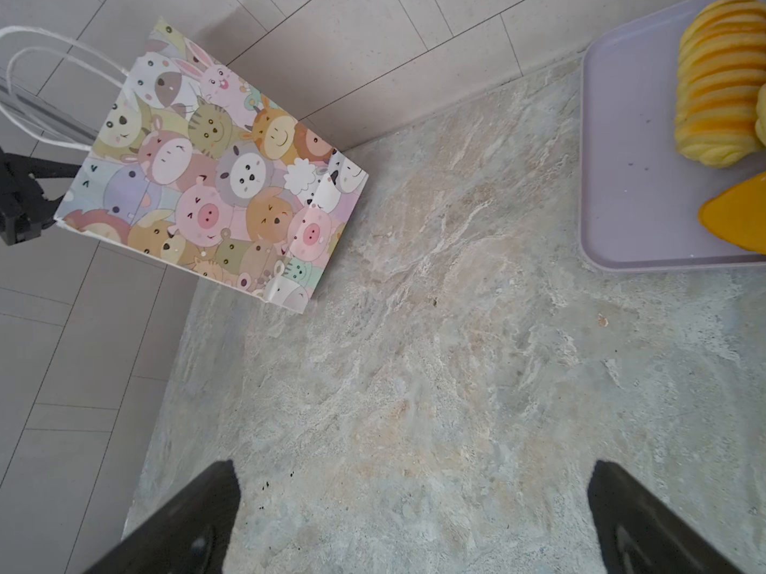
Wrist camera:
To fix the centring error on the yellow loaf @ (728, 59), should the camera be rotated right or left? Format: JSON
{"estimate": "right"}
If this photo were flipped horizontally, would the yellow loaf appear on the right or left side of the gripper? Format: JSON
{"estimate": "left"}
Would someone who claims the lilac tray @ (646, 189) lies left of the image centre be mistaken? Format: JSON
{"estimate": "yes"}
